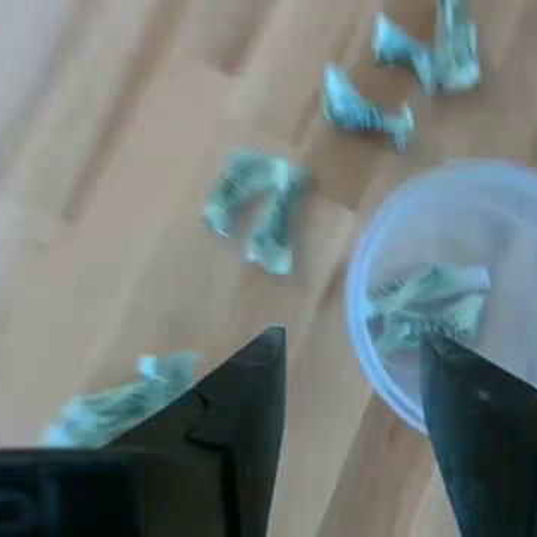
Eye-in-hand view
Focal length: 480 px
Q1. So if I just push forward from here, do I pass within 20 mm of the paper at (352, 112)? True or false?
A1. false

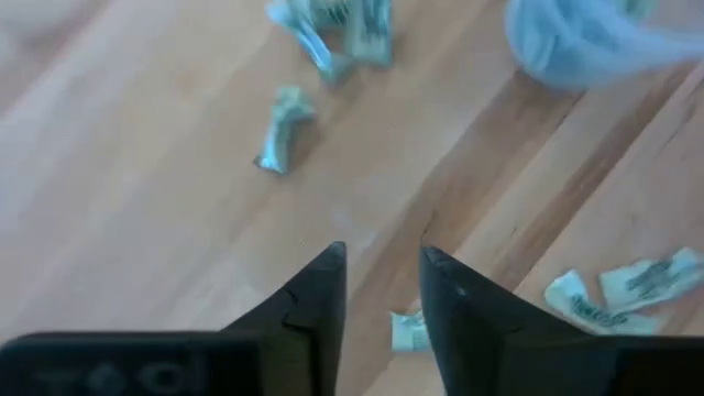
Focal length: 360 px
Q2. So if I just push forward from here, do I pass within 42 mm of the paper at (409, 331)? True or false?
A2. false

